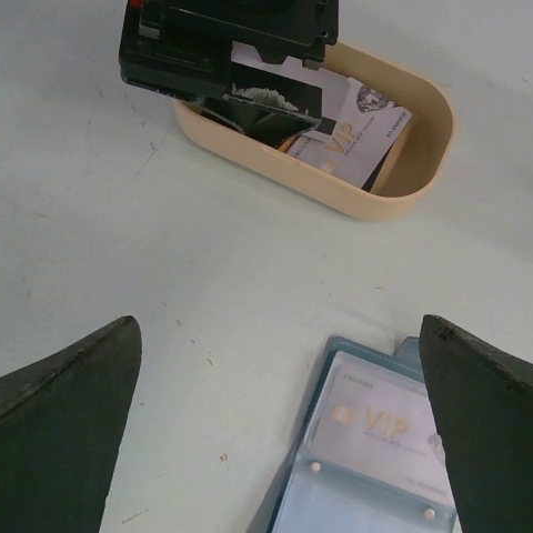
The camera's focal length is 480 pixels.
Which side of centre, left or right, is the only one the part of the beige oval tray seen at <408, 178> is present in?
right
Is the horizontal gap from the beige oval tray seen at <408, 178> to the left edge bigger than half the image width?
yes
